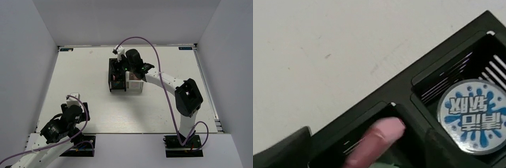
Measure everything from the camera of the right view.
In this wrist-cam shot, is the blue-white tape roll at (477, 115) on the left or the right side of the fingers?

right

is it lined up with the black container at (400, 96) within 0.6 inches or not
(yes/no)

no

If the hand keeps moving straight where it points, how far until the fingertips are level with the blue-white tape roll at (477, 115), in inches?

2.1 inches

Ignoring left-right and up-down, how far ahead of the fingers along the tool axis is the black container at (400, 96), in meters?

0.049 meters

